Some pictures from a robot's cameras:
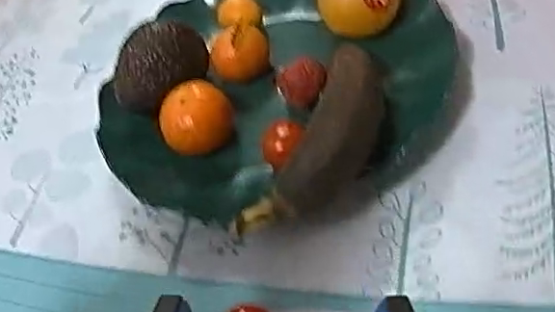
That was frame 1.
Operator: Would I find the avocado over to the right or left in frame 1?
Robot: Left
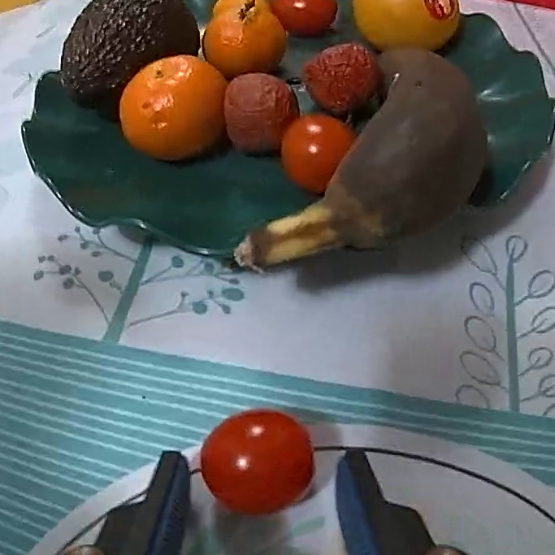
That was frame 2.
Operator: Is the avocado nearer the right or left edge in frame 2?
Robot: Left
